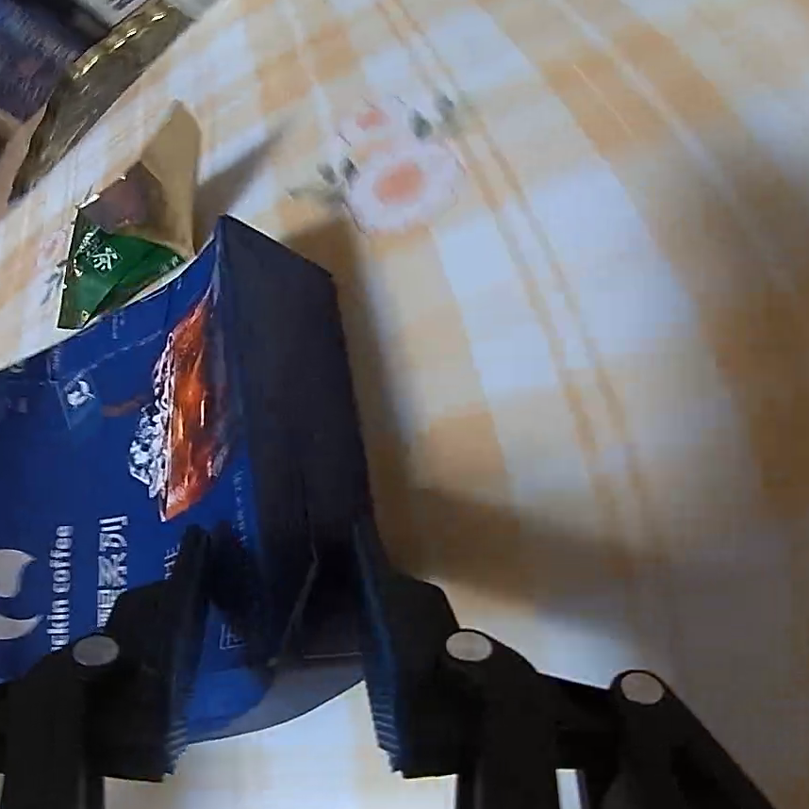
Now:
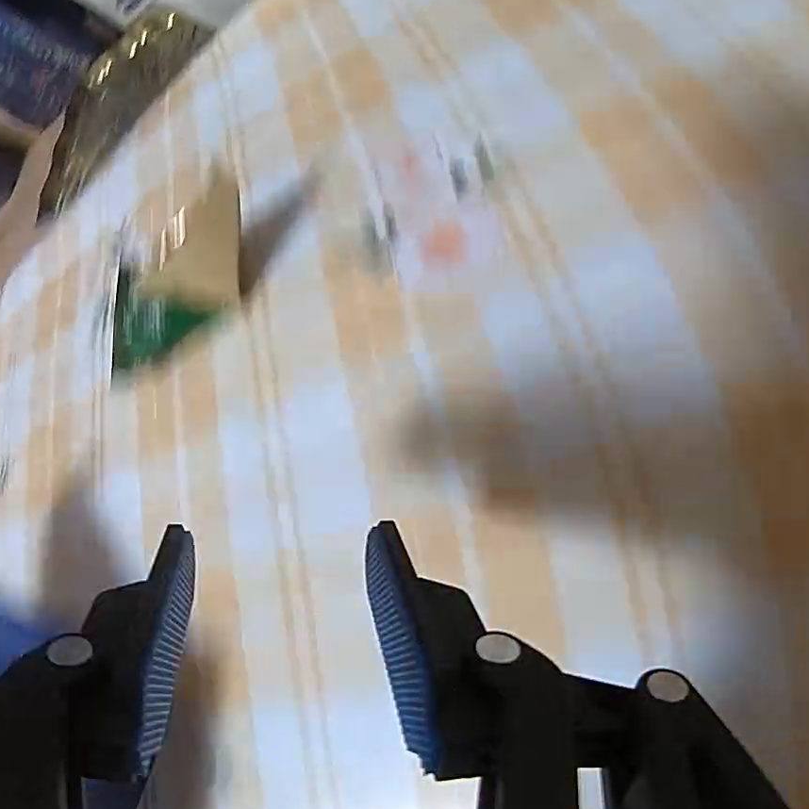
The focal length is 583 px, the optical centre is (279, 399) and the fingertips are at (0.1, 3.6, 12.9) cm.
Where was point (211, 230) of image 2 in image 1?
[165, 173]
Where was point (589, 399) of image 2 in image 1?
[552, 321]
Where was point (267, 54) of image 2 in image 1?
[243, 30]
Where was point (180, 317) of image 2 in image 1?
[131, 267]
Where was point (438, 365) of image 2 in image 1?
[391, 296]
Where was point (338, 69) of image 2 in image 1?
[310, 39]
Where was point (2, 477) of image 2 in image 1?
out of view
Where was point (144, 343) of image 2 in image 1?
[92, 296]
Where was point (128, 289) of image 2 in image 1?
[82, 242]
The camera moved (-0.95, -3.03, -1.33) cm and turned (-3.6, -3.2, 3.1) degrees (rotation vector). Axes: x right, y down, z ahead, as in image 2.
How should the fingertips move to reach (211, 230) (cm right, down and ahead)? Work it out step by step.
Same point in image 1: (165, 173)
Lens distortion: too large to triangulate
Depth by eye ≈ 19.8 cm
Right of the camera ≈ -2.4 cm
Down from the camera ≈ -5.9 cm
Offset = (right, down, depth) - fingertips = (-2.4, -5.9, 19.8) - (0.1, 3.6, 12.9) = (-2.5, -9.5, 6.9) cm
Between the fingers? no
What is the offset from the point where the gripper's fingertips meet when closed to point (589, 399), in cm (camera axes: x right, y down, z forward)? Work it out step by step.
Same point in image 1: (552, 321)
Lens distortion: noticeable, but triangulation still works here
Corrected for the turn = (552, 321) rotated by (3.6, 3.2, -3.1) degrees = (590, 264)
Shift in y = 264 - 399 = -135 px
Pixels from centre = 264 - 399 = -135 px
Depth = (focal length * move down - pixels from centre * move ahead) / shift = (583 * (-3.03) - (-135) * (-1.33)) / (-135) = (-1766.49 - 179.55) / (-135) = -1946.04 / (-135) = 14.4 cm
Right of the camera ≈ 8.5 cm
Down from the camera ≈ 0.0 cm
Offset = (right, down, depth) - fingertips = (8.5, 0.0, 14.4) - (0.1, 3.6, 12.9) = (8.4, -3.6, 1.5) cm
Between the fingers? no
